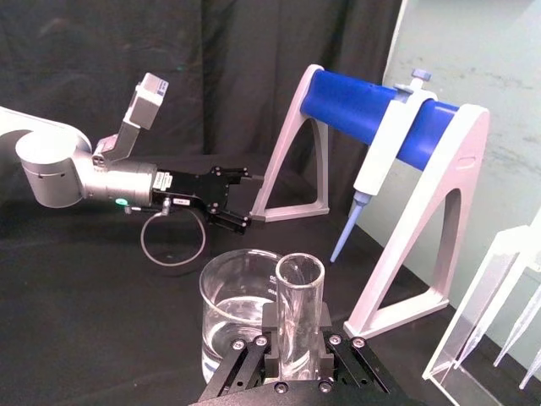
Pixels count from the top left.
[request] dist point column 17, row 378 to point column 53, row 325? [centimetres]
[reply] Roughly 6.1 cm.
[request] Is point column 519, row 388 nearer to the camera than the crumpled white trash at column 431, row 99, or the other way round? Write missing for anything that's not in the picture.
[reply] missing
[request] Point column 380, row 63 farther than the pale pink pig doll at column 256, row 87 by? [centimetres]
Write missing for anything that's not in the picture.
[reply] missing
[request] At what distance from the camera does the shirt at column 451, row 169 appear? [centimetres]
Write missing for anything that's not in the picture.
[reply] missing
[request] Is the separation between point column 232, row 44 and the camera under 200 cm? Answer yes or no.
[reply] Yes.
